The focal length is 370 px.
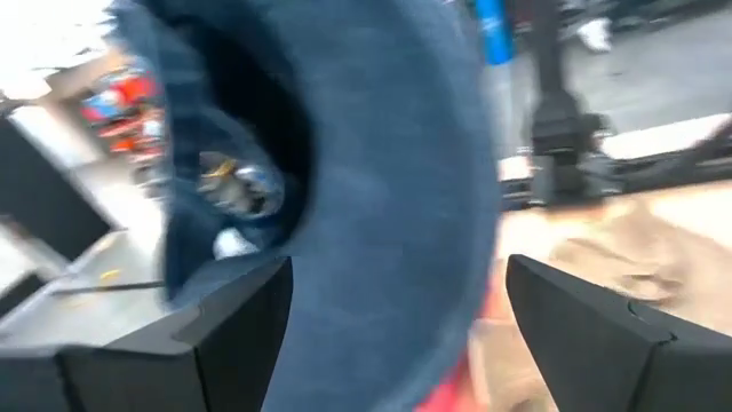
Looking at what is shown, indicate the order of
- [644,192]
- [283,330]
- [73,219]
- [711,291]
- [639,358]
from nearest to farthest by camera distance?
[639,358], [283,330], [711,291], [644,192], [73,219]

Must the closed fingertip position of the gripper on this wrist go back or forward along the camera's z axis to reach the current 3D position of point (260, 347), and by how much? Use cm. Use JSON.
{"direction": "back", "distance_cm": 2.7}

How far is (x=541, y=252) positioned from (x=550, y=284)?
53.3 cm

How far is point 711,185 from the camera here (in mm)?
532

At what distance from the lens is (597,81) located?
118.04 inches

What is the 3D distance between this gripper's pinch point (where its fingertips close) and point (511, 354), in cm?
41.3

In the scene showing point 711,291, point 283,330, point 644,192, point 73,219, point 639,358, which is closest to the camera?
point 639,358

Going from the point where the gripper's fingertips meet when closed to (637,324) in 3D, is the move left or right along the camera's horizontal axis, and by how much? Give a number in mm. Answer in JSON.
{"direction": "right", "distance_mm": 37}

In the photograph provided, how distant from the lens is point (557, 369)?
8.4 cm

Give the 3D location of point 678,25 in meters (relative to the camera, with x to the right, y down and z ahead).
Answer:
(2.704, -1.603, 3.203)

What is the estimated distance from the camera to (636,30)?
11.482 feet

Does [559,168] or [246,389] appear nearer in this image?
[246,389]

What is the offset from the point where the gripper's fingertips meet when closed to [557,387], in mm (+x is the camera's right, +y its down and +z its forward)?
(33, 21, -26)

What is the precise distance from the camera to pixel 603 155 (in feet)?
2.06

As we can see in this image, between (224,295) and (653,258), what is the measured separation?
0.54 m

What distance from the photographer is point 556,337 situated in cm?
8.3

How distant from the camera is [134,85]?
251.6cm

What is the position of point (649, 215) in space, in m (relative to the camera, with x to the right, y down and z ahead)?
(0.364, 0.008, 0.477)

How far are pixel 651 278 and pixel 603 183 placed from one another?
0.20 meters

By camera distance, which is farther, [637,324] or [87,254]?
[87,254]

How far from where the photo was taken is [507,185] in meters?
0.71

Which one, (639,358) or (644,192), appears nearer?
(639,358)

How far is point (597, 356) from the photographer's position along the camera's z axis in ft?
0.23

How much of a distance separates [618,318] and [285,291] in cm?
7.4

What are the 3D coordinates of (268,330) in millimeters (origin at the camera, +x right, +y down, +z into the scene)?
(-24, 28, 86)

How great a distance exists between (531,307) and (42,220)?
488.3 centimetres

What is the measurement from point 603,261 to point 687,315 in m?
0.12
